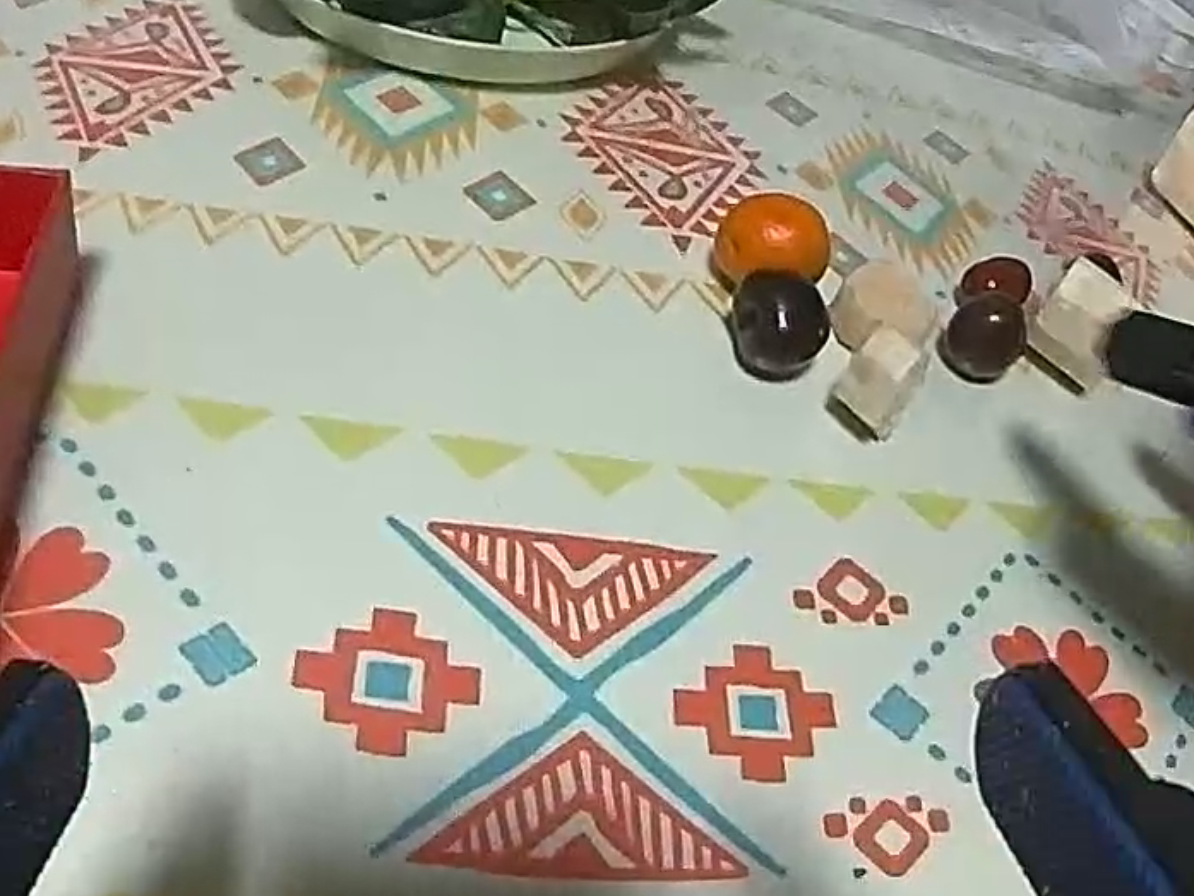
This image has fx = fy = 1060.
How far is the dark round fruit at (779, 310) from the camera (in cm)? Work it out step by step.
Physical span ≈ 2.8 cm
Opposite edges: (779, 273), (779, 379)
Span in the image = 379 - 273 = 106 px
Depth = focal length × physical span / span in the image = 1060 × 2.8 / 106 = 28.0 cm
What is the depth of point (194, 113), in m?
0.32
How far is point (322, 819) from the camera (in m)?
0.18
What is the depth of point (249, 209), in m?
0.29
